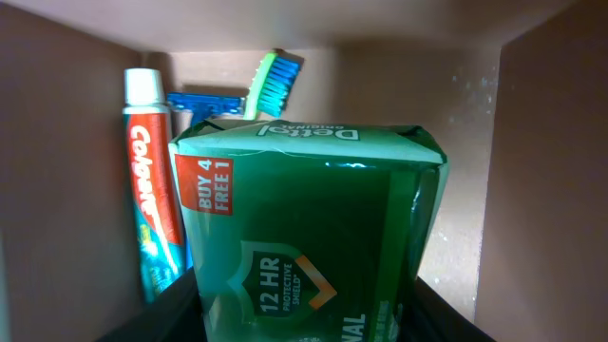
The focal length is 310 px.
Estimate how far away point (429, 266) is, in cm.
15.9
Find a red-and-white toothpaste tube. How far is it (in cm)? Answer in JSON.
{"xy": [146, 113], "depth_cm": 15.6}
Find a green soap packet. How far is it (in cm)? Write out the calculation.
Position in the image: (311, 198)
Edges: (186, 231), (428, 231)
Span in the image = 428 - 186 = 242 px
Real span ~ 4.9 cm
Distance from the camera = focal length * real span / span in the image = 310 * 4.9 / 242 = 6.3 cm
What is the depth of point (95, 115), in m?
0.144
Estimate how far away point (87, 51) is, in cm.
13.7
